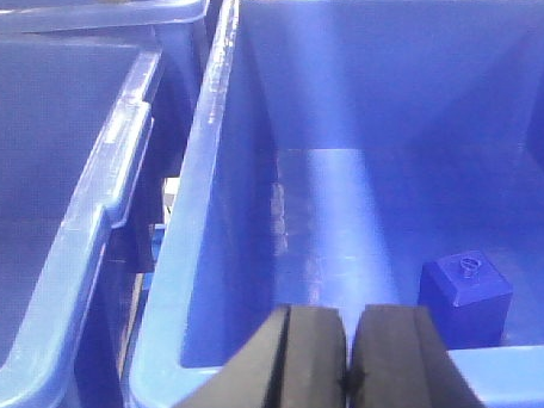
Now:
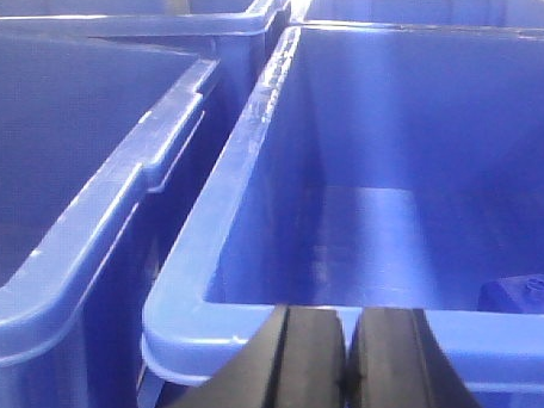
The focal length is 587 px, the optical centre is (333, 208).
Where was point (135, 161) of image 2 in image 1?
[96, 202]
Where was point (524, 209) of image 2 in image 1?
[466, 161]
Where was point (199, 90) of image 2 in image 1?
[146, 95]
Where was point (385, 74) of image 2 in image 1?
[328, 40]
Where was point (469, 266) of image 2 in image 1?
[416, 227]
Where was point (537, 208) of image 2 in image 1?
[478, 159]
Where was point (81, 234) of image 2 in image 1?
[61, 297]
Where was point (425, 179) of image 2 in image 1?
[372, 138]
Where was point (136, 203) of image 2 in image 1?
[103, 244]
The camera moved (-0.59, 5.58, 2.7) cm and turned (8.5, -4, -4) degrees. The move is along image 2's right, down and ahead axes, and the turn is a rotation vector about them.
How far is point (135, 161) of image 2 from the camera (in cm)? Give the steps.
Same point in image 1: (96, 202)
Lens distortion: small
Without the rotation = (96, 202) rotated by (-8.5, 4, 4) degrees = (139, 274)
Disparity in y = 274 - 161 = 113 px
Pixels from centre = 274 - 208 = 66 px
Depth = (focal length · move down - pixels from centre · move ahead) / disparity = (587 · 5.58 - 66 · 2.7) / 113 = (3275.46 - 178.2) / 113 = 3097.26 / 113 = 27.4 cm
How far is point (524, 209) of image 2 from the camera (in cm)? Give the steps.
Same point in image 1: (466, 161)
Lens distortion: small
Without the rotation = (466, 161) rotated by (-8.5, 4, 4) degrees = (510, 259)
Disparity in y = 259 - 209 = 50 px
Pixels from centre = 259 - 208 = 51 px
Depth = (focal length · move down - pixels from centre · move ahead) / disparity = (587 · 5.58 - 51 · 2.7) / 50 = (3275.46 - 137.7) / 50 = 3137.76 / 50 = 62.8 cm
